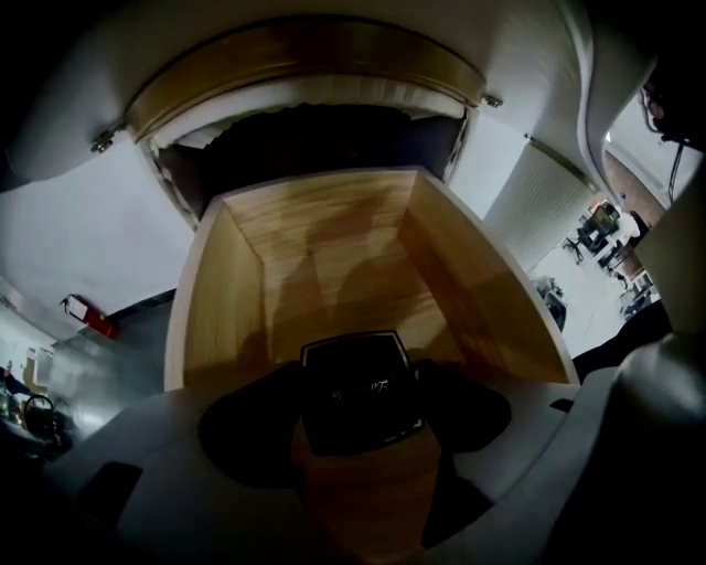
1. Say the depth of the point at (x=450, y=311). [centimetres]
Approx. 16.4 cm.
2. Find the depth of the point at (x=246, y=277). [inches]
Approx. 5.8 in.
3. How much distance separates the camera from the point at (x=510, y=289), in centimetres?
Approx. 9.4 cm.
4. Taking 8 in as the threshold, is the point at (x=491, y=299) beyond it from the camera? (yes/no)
No.
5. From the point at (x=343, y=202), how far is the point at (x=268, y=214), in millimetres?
Approx. 78 mm.
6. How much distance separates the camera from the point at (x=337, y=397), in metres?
Approx. 0.093 m.
